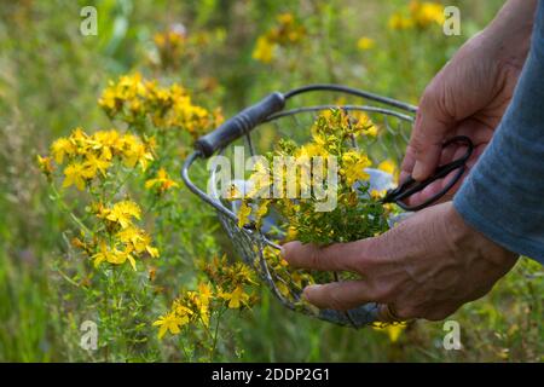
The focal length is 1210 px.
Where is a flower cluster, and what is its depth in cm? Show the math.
Position in the image: (347, 189)
Edge pixels: (242, 225), (377, 133)
Span in pixels = sqrt((377 - 242)**2 + (225 - 133)**2) = 163 px
True span ~ 12.0 cm
Depth = focal length * true span / span in pixels = 1210 * 12.0 / 163 = 89.1 cm
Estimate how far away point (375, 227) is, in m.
0.900
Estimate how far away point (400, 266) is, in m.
0.865
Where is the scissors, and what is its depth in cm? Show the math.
Position in the image: (437, 175)
Edge pixels: (397, 204), (473, 148)
Span in pixels = sqrt((473 - 397)**2 + (204 - 148)**2) = 94 px
True span ~ 7.8 cm
Depth = focal length * true span / span in pixels = 1210 * 7.8 / 94 = 100.4 cm
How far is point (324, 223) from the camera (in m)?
0.883
